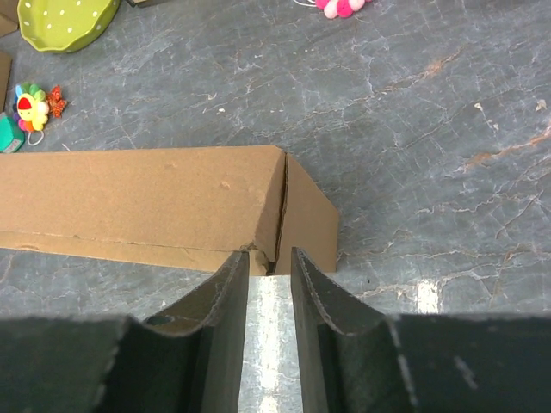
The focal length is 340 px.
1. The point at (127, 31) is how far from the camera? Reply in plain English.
Approximately 46.8 cm.
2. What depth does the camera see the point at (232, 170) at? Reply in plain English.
Maybe 16.4 cm.
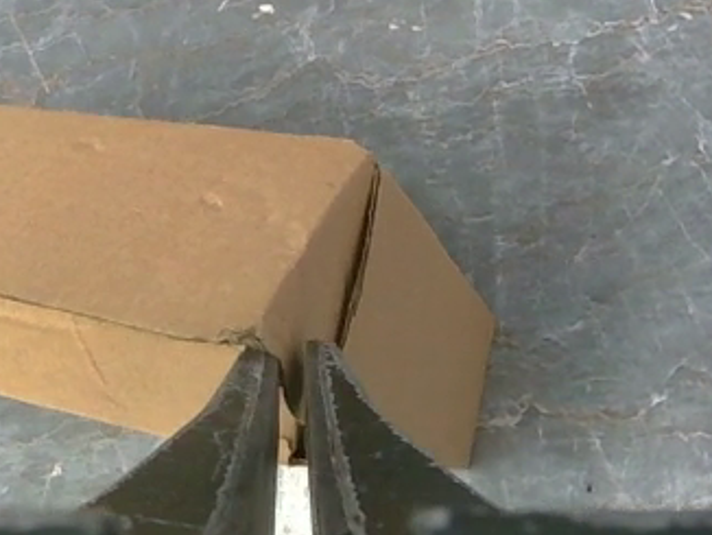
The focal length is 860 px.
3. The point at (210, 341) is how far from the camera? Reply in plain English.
Approximately 14.6 cm.
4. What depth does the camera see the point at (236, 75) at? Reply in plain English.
Maybe 39.4 cm.
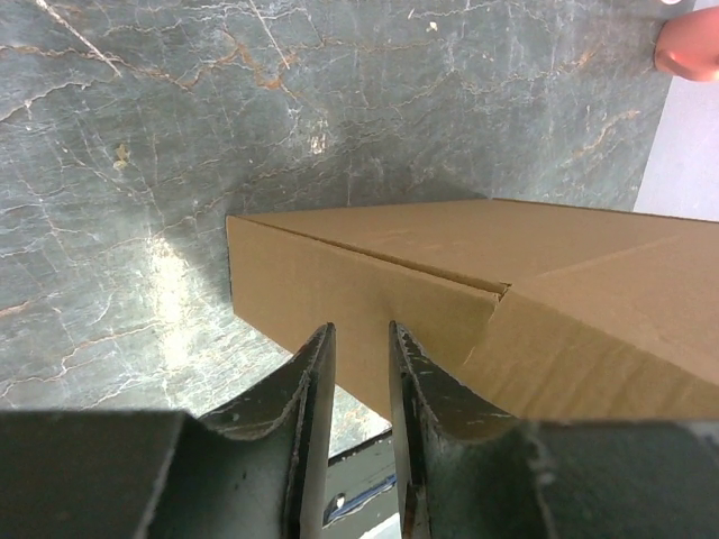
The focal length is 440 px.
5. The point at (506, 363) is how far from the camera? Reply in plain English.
Approximately 12.4 cm.
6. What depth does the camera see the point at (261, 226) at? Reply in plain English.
Maybe 22.5 cm.
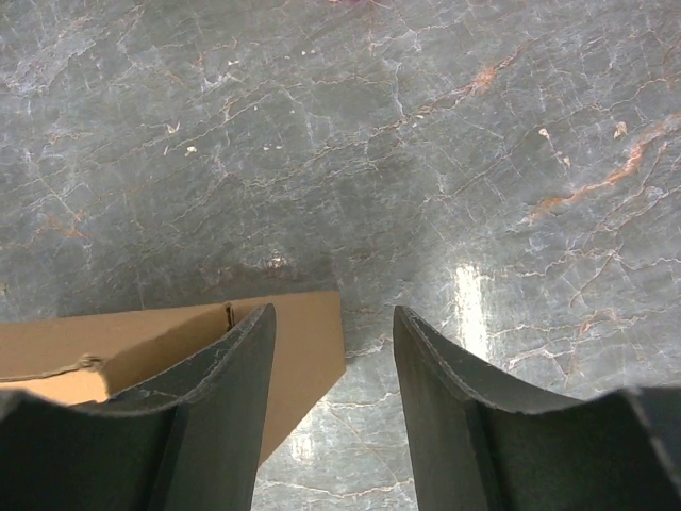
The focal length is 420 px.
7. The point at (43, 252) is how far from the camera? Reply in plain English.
Approximately 36.9 cm.
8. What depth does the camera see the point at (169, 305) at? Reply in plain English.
Maybe 34.6 cm.
